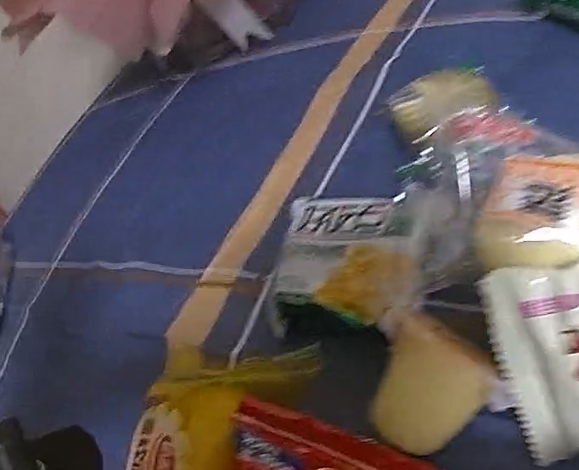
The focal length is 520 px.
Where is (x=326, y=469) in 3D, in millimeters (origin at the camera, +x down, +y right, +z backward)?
(69, 9, -143)

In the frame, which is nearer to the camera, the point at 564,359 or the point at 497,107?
the point at 564,359

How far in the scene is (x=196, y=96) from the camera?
0.460 meters

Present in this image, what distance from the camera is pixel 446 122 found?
7.18 inches

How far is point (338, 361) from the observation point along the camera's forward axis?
20.1 centimetres

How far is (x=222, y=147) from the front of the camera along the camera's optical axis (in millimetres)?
365

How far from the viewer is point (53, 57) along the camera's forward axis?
731 millimetres

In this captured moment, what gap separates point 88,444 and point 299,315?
0.096 metres

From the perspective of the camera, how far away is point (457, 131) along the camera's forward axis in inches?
6.96

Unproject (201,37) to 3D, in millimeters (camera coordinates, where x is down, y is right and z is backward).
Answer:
(-192, -93, -480)

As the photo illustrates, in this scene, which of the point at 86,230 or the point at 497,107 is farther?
the point at 86,230

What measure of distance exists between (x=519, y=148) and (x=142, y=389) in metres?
0.204

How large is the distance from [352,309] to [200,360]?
0.290 ft

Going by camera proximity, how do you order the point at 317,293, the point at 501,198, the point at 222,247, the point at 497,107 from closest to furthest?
the point at 501,198
the point at 317,293
the point at 497,107
the point at 222,247

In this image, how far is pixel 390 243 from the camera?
0.192 meters

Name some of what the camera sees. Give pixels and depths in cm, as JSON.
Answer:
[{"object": "yellow pack", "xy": [167, 452], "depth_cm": 15.3}, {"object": "pudding cup", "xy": [431, 384], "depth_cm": 14.6}, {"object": "bun pack", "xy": [558, 207], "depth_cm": 14.1}, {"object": "green-white cracker pack", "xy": [345, 258], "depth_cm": 20.0}]

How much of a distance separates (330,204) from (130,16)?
27.8cm

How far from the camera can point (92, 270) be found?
13.89 inches
